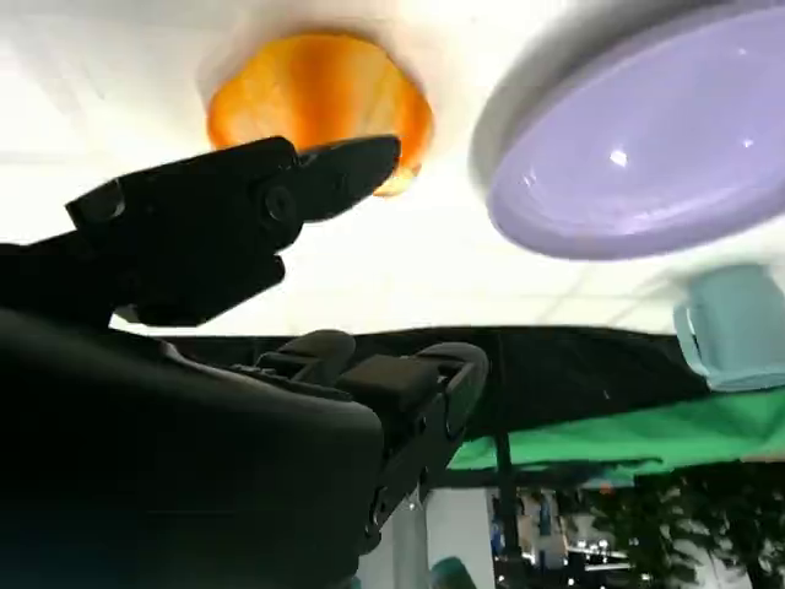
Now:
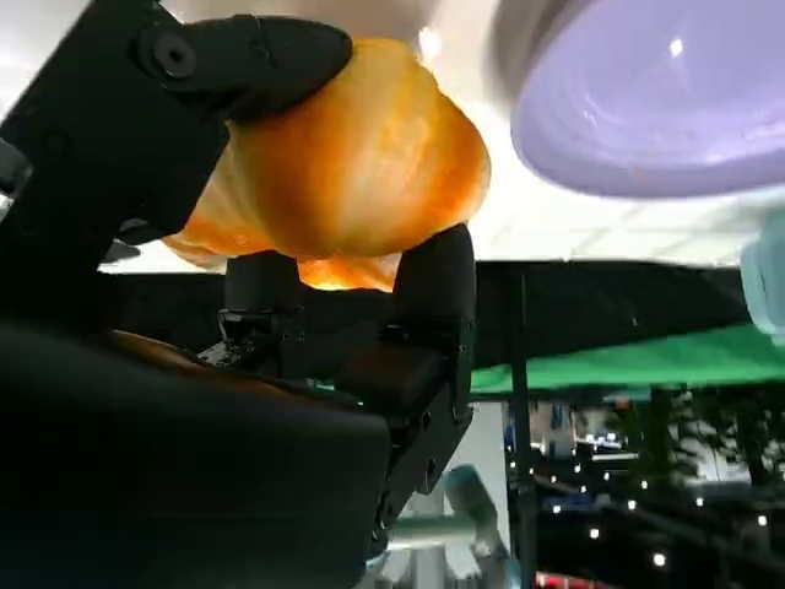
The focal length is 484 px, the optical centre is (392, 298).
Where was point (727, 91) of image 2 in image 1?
[630, 183]
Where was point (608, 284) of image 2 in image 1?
[580, 361]
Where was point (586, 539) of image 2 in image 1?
out of view
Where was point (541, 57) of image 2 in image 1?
[502, 155]
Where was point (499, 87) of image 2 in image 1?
[477, 177]
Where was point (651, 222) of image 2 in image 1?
[602, 289]
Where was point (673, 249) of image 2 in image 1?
[625, 315]
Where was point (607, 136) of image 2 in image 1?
[554, 213]
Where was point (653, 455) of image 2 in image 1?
[648, 560]
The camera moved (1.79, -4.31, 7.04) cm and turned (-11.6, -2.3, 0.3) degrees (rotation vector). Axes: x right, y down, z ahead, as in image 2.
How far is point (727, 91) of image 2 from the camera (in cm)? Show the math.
Match in image 1: (630, 183)
Lens distortion: small
With the camera's turn undone = (630, 183) rotated by (11.6, 2.3, -0.3) degrees = (673, 67)
Disparity in x = 673 - 727 = -54 px
Pixels from centre = 673 - 392 = 281 px
Depth = (focal length · move right - pixels from centre · move ahead) / disparity = (484 · 1.79 - 281 · 7.04) / (-54) = (866.36 - 1978.24) / (-54) = -1111.88 / (-54) = 20.6 cm
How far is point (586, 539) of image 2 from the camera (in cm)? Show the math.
Match in image 1: out of view, so can't triangulate
Depth ≈ 435.1 cm
